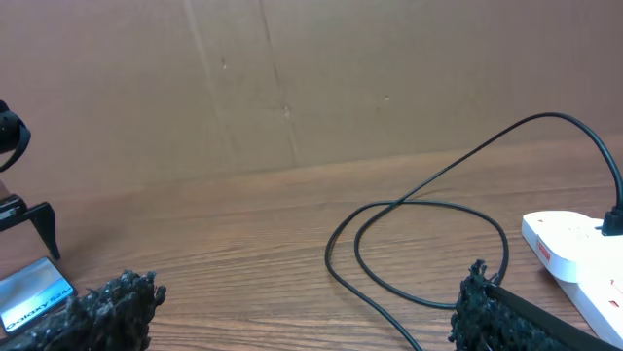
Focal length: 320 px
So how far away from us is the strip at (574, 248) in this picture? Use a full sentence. The depth of the strip at (574, 248) is 10 inches.
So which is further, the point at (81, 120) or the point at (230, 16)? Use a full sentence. Of the pair the point at (81, 120) and the point at (230, 16), the one farther out is the point at (81, 120).
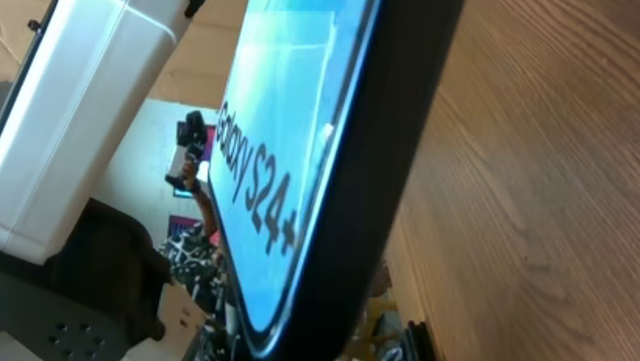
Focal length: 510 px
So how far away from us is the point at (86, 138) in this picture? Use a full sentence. The depth of the point at (86, 138) is 10 inches.
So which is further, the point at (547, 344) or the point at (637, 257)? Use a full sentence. Of the pair the point at (547, 344) and the point at (637, 257), the one farther out is the point at (547, 344).
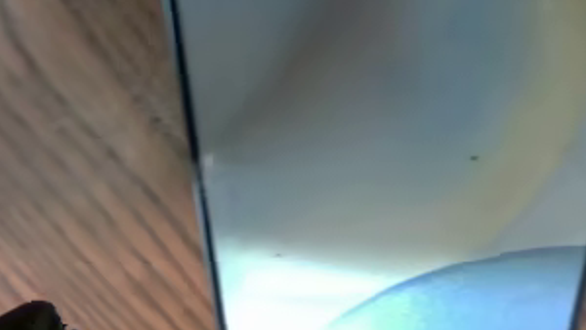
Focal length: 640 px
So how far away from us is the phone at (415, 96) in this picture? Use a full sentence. The depth of the phone at (415, 96) is 4 inches.
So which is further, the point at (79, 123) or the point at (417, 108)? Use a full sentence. Of the pair the point at (79, 123) and the point at (417, 108), the one farther out is the point at (79, 123).
